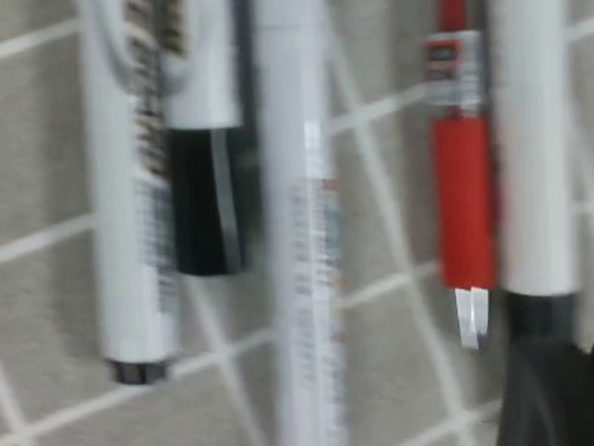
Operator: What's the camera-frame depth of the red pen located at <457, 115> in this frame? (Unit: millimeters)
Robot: Approximately 201 millimeters.
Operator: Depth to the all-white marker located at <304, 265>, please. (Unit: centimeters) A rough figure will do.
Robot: About 20 centimeters from the camera.
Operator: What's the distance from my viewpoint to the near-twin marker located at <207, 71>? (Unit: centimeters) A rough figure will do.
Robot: Roughly 18 centimeters.
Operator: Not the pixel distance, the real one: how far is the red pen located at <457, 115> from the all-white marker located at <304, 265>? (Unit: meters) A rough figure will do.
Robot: Best guess: 0.05 meters.
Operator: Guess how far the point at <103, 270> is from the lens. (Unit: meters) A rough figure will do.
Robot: Around 0.19 meters.
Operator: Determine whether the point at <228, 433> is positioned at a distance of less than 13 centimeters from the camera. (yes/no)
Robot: no
